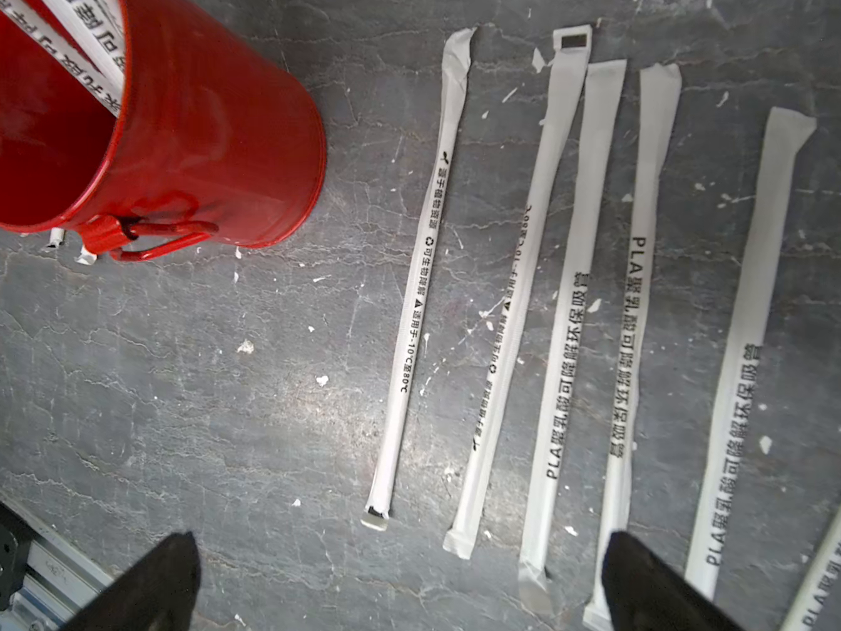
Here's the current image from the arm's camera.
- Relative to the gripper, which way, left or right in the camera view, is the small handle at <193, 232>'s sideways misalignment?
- left
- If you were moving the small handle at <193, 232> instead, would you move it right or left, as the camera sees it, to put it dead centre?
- right
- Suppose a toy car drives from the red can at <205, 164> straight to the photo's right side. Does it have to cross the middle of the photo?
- yes
